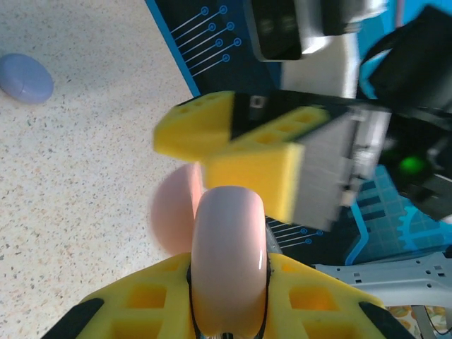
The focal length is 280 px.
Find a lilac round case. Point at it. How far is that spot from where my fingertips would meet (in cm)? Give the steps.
Where the fingertips would meet: pixel (229, 270), depth: about 9.3 cm
Lilac round case: pixel (25, 78), depth: about 25.9 cm
Ahead = object depth - fingertip depth = 25.9 - 9.3 = 16.6 cm
Right of the fingertips: about -19.3 cm
Down from the fingertips: about -12.1 cm
Distance = sqrt(ahead^2 + right^2 + down^2) = sqrt(16.6^2 + (-19.3)^2 + (-12.1)^2) = 28.2 cm
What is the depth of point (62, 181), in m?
0.281
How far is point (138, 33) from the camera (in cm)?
50.4
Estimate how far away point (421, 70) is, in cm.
17.9
